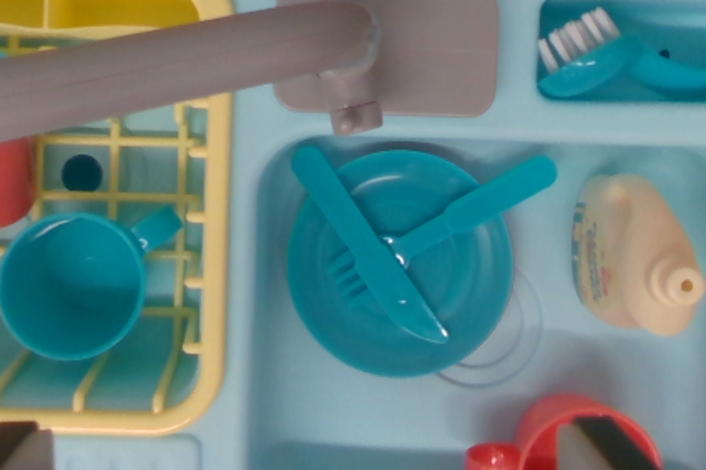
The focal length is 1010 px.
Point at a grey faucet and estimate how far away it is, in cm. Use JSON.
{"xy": [52, 102], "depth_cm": 20.9}
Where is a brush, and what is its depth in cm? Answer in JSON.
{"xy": [600, 55], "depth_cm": 37.8}
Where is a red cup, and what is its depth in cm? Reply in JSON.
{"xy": [535, 435], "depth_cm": 42.1}
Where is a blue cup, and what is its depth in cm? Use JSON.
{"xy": [68, 288], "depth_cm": 43.6}
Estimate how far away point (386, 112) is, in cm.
37.7
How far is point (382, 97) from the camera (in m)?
0.376
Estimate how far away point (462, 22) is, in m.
0.376
